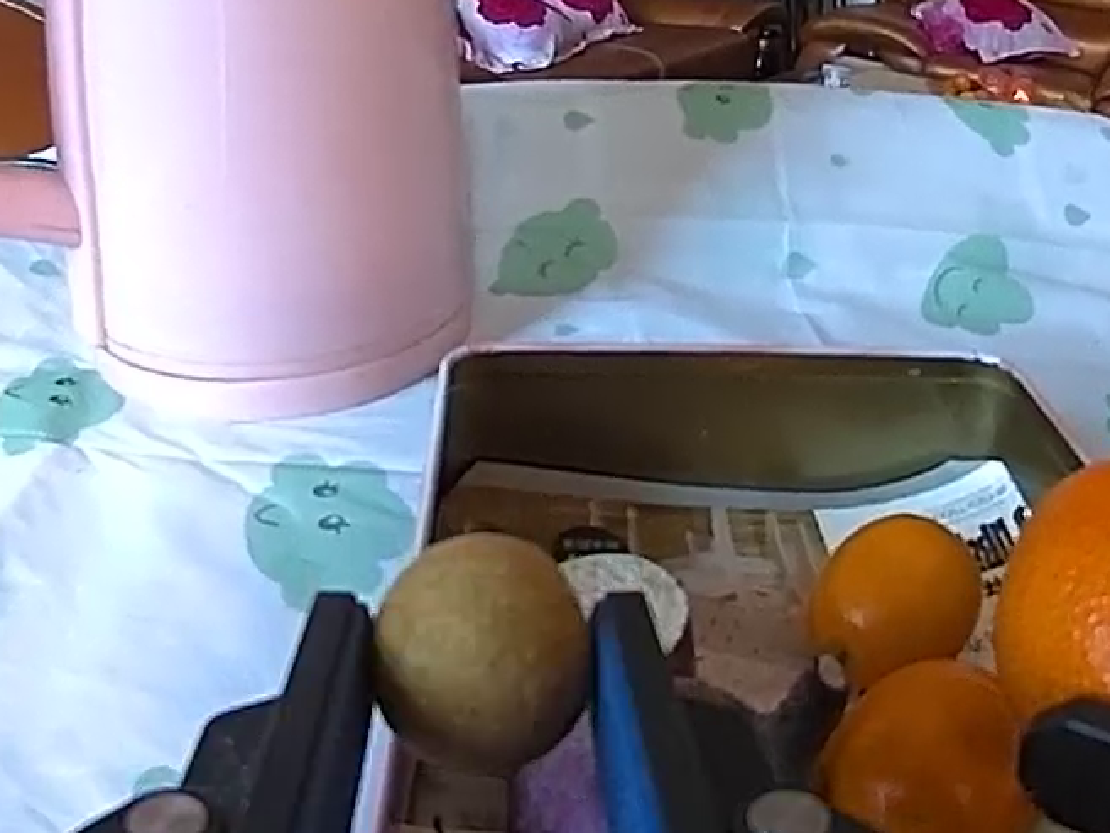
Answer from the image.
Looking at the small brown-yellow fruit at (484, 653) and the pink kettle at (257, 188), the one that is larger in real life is the pink kettle.
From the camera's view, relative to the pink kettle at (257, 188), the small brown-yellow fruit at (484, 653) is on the right.
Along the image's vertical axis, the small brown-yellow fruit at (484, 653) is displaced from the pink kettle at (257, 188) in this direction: down.
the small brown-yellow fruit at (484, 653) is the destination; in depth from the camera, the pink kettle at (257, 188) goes closer
